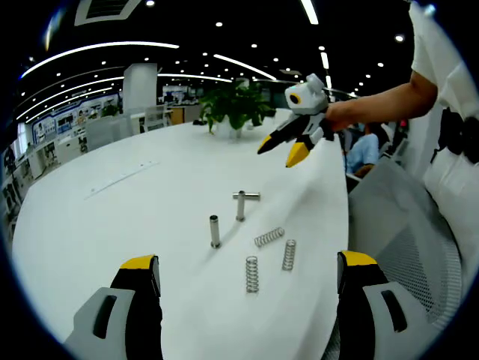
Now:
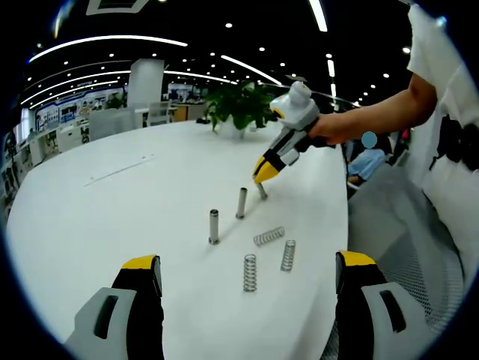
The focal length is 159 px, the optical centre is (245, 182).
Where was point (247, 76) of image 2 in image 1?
[241, 74]
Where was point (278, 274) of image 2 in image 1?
[279, 274]
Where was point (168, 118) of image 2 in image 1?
[164, 121]
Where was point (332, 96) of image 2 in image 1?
[328, 88]
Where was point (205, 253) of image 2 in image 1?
[207, 256]
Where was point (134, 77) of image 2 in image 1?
[128, 83]
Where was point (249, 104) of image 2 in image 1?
[244, 103]
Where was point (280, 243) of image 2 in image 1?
[280, 243]
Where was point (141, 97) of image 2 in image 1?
[137, 102]
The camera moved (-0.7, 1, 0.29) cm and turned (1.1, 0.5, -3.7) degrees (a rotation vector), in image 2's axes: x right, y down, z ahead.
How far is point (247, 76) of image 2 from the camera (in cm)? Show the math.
Match in image 1: (241, 74)
Lens distortion: too large to triangulate
Estimated depth: about 544.4 cm
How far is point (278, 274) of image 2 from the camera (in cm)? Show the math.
Match in image 1: (279, 274)
Lens distortion: too large to triangulate
Estimated depth: about 19.1 cm
